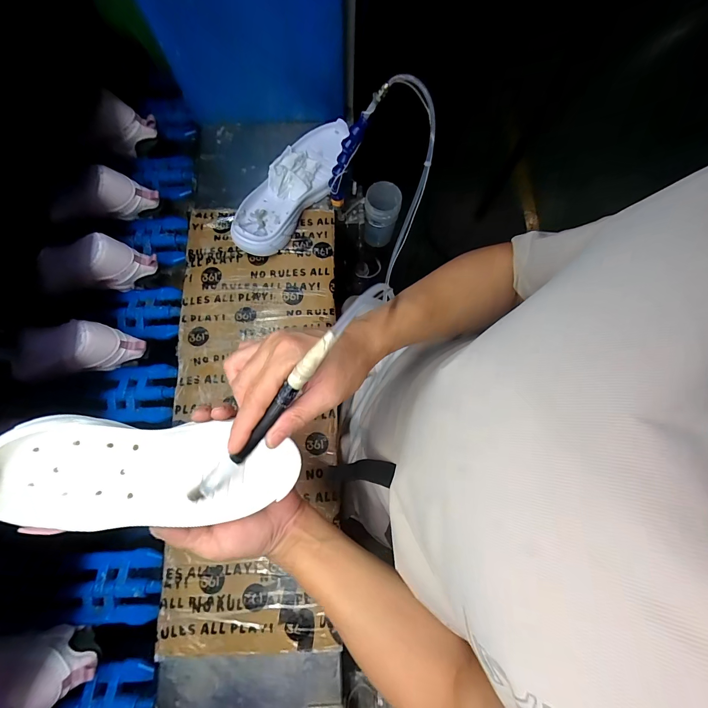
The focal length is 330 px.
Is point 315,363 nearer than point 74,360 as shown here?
Yes

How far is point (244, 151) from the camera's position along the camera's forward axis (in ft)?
2.006

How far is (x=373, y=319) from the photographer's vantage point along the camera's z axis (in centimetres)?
30.9

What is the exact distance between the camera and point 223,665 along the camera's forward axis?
16.89 inches

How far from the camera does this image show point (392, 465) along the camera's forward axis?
14.78 inches

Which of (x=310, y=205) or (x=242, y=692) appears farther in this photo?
(x=310, y=205)

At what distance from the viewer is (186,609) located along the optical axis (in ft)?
1.443

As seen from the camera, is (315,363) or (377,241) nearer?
(315,363)

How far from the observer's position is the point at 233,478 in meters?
0.300

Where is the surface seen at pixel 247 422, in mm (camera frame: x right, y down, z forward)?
(-81, 51, 249)

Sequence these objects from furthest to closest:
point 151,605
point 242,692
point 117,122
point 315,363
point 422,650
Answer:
point 117,122 → point 151,605 → point 242,692 → point 422,650 → point 315,363

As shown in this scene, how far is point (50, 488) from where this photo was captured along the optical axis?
0.255 metres

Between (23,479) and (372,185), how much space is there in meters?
0.658

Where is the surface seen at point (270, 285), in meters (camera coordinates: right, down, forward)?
(-0.139, -0.113, 0.546)

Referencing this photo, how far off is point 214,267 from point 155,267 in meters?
0.097

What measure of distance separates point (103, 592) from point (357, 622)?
397 millimetres

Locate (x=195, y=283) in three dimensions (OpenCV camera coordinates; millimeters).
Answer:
(-265, -117, 550)

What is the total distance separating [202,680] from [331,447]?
0.332m

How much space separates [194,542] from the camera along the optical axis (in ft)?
0.947

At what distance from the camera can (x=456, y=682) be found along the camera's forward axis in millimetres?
292

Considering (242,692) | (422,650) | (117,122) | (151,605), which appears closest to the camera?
(422,650)

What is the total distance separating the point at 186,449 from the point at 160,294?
384 mm
